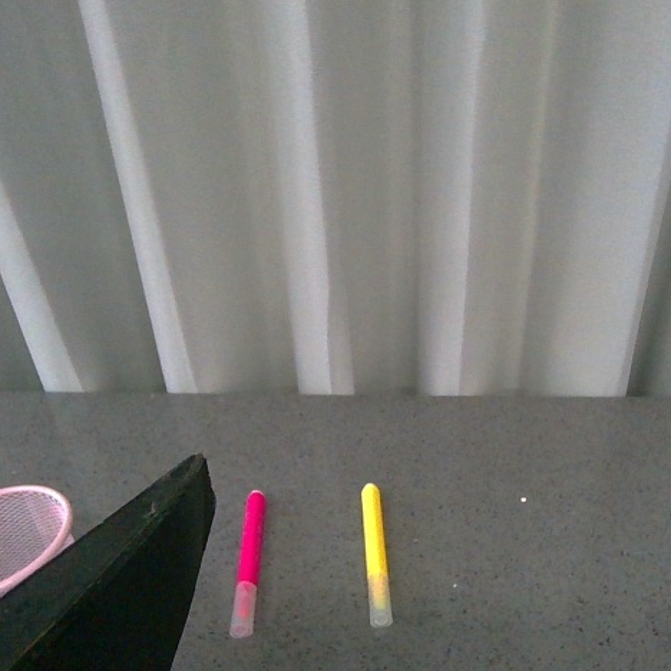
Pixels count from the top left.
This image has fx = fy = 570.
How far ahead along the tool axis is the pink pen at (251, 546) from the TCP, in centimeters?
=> 23 cm forward.
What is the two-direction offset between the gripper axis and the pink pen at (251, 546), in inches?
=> Move 5 in left and 11 in down.
